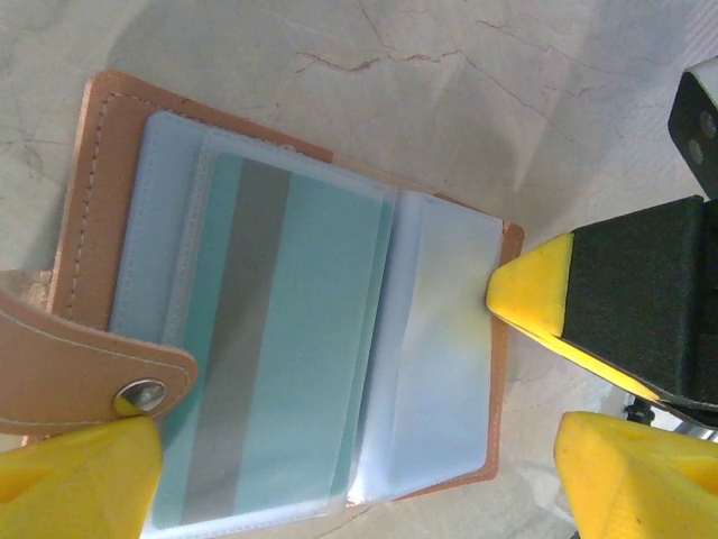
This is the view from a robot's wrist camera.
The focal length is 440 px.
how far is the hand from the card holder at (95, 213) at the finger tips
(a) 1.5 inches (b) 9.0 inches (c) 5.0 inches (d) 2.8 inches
d

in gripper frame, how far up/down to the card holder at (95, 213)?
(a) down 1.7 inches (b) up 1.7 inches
b

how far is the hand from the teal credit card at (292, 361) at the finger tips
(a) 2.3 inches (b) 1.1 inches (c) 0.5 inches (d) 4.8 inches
b

